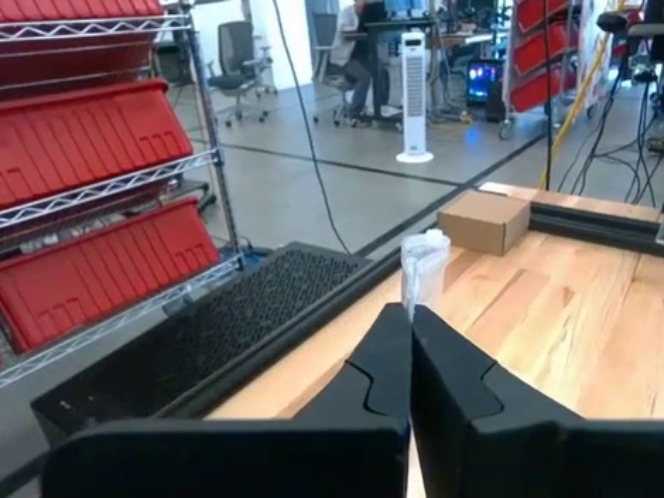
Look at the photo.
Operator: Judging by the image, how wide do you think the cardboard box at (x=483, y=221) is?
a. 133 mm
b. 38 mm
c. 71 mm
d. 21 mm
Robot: a
